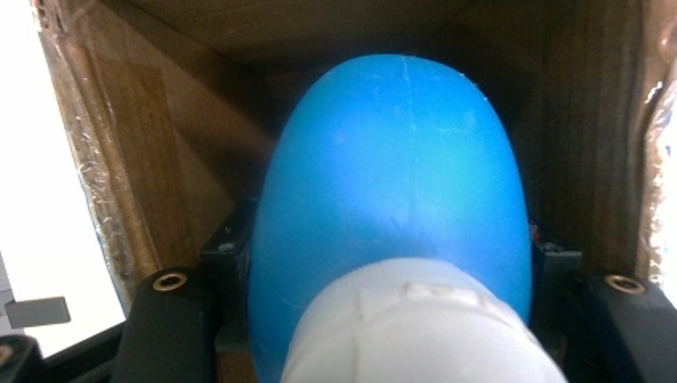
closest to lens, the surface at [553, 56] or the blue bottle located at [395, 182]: The blue bottle located at [395, 182]
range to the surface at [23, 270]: 26 cm
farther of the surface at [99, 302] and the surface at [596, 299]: The surface at [99, 302]
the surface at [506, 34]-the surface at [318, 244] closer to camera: The surface at [318, 244]
